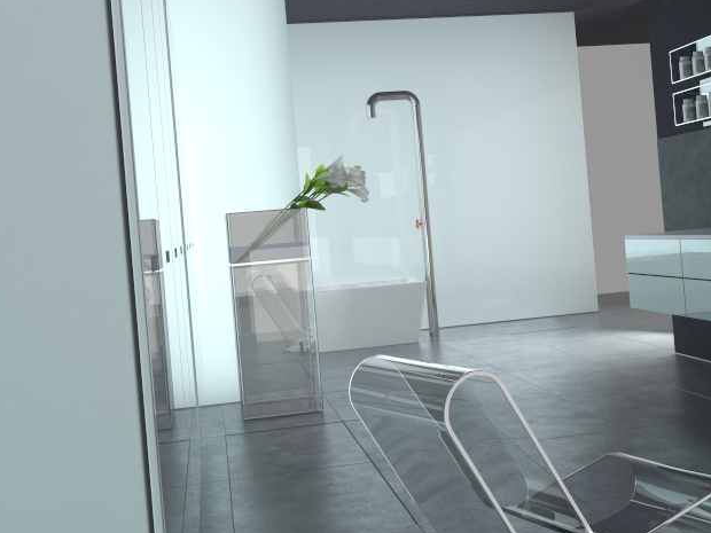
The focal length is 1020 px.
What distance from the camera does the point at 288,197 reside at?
8.20m

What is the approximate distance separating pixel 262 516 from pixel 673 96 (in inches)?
187

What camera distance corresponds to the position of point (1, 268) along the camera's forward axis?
5.46 ft

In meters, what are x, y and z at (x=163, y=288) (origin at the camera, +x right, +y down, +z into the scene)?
(-0.43, 0.05, 2.32)

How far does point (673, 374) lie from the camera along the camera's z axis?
7678mm

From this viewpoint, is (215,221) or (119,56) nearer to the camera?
(119,56)

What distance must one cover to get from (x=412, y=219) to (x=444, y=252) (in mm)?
566

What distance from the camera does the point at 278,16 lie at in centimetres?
815

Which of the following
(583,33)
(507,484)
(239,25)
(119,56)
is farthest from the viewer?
(583,33)

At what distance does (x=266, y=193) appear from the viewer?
26.8 feet

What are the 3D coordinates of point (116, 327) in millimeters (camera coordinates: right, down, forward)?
(-390, 98, 1693)

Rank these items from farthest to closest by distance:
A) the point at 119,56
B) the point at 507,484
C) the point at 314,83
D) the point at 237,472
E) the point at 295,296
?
the point at 314,83 > the point at 295,296 > the point at 237,472 > the point at 507,484 > the point at 119,56

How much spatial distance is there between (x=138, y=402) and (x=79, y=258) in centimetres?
26

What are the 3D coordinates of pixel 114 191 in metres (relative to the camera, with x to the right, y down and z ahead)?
(-0.39, -0.12, 1.69)

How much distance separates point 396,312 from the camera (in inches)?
435

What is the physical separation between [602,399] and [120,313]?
225 inches

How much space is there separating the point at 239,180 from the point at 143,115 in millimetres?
6088

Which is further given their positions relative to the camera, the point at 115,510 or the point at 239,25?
the point at 239,25

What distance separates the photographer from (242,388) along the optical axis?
7.40 meters

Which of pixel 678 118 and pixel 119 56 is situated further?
pixel 678 118

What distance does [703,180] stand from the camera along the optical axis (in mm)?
7860

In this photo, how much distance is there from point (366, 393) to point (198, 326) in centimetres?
374

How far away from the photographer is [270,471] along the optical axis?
5771 mm
